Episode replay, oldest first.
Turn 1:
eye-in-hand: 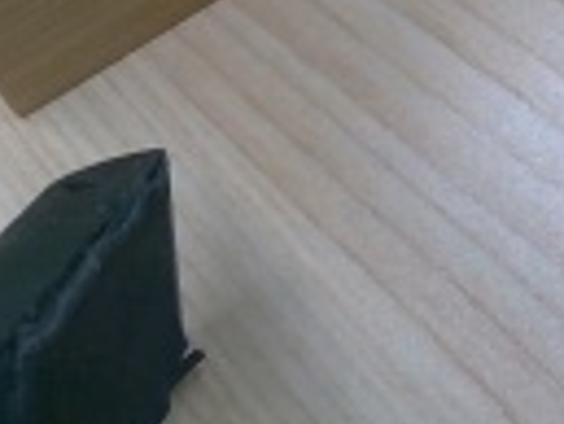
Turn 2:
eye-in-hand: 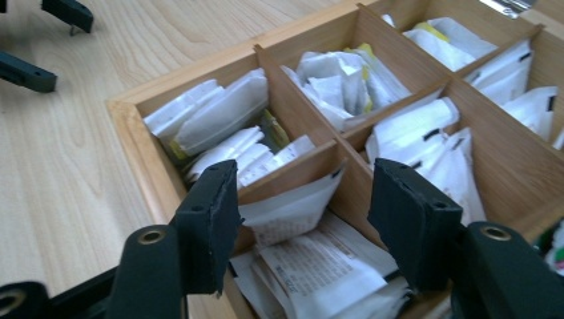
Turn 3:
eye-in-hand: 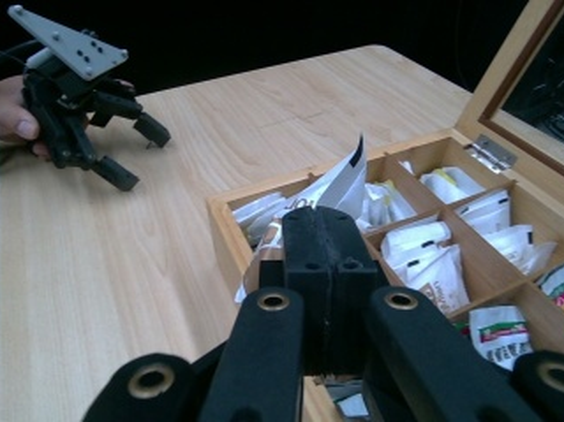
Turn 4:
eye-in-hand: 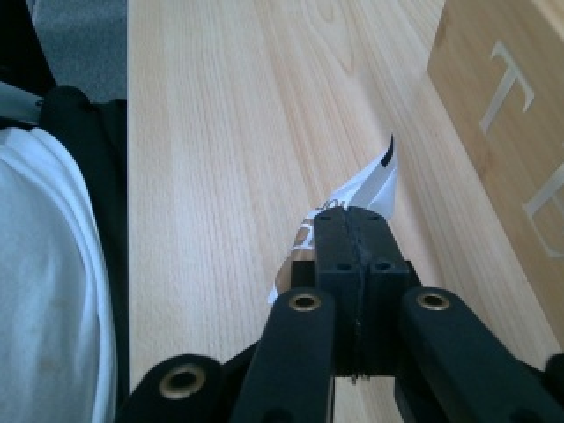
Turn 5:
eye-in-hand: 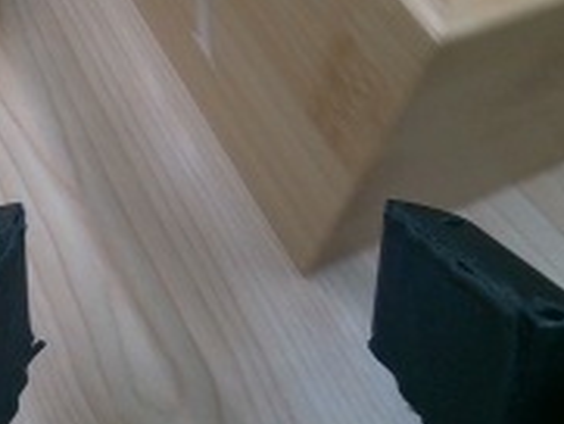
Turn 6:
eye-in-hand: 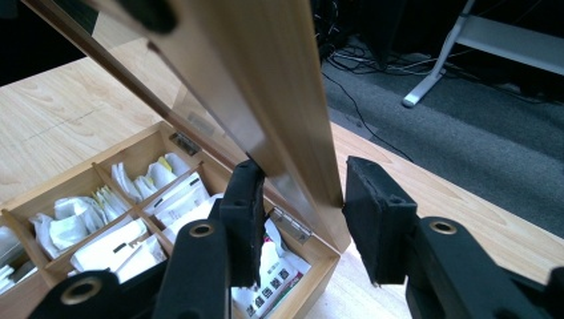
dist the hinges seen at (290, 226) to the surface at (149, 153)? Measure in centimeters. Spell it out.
seventeen centimetres

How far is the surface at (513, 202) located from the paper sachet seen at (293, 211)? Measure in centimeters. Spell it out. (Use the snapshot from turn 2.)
eleven centimetres

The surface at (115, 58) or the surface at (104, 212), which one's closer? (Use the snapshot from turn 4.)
the surface at (104, 212)

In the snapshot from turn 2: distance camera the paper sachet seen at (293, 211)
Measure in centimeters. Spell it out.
twelve centimetres

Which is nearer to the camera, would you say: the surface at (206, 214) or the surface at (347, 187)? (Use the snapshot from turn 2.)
the surface at (206, 214)

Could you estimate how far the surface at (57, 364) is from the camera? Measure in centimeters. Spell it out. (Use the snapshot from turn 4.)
seventeen centimetres

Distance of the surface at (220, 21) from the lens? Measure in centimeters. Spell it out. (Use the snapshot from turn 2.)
twenty-nine centimetres

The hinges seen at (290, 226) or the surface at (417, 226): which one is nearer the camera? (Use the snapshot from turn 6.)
the surface at (417, 226)

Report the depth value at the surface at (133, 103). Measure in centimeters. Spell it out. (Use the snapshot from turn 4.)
twenty-two centimetres

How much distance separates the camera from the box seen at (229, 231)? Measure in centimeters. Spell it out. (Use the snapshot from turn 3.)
twenty-five centimetres

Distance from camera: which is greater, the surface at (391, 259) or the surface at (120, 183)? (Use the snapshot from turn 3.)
the surface at (120, 183)

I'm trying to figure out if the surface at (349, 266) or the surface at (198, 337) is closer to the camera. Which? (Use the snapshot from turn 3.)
the surface at (349, 266)

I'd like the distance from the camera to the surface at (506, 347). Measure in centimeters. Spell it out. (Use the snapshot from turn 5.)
eight centimetres

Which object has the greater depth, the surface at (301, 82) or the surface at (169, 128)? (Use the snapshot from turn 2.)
the surface at (301, 82)

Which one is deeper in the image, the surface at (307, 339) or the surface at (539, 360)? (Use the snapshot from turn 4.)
the surface at (539, 360)

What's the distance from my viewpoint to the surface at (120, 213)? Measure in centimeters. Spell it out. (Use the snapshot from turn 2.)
nineteen centimetres

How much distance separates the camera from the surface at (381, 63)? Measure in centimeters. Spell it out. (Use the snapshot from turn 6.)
one hundred sixty-four centimetres

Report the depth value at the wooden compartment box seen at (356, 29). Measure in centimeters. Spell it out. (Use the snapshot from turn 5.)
ten centimetres

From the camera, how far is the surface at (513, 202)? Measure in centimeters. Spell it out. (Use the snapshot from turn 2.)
fourteen centimetres

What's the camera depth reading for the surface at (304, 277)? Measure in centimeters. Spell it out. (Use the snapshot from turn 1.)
eleven centimetres

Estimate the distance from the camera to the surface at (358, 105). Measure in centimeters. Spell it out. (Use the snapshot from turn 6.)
one hundred fifty-seven centimetres

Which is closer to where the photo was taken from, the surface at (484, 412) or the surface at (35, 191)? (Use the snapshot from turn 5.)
the surface at (484, 412)

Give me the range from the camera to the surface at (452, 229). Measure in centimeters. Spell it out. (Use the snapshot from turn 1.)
eleven centimetres

